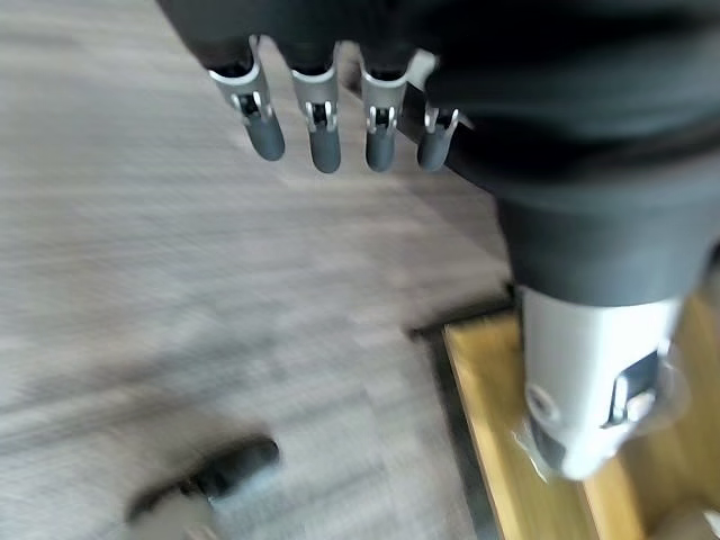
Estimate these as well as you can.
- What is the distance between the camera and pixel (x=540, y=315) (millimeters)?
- 104 millimetres
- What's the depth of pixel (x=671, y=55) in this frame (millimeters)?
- 42 millimetres
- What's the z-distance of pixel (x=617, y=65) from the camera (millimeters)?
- 52 millimetres
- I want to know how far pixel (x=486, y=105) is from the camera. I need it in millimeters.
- 63 millimetres
